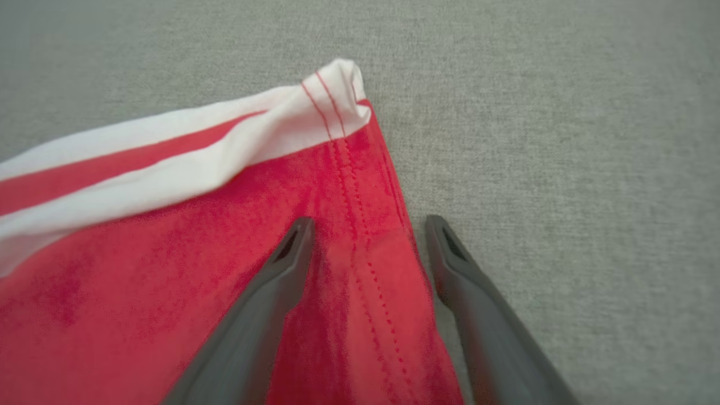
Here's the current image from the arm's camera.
Are the camera and the double-stitched hem near [358, 185] separated by more than 80 mm? True or false? -> true
the depth at the spot at pixel [371, 85]? A rough figure will do. -> 121 mm
Depth estimate for the spot at pixel [633, 271], please. A rough figure will do. -> 91 mm
what is distance of the spot at pixel [385, 371] to the camera
A rough figure will do. -> 81 mm
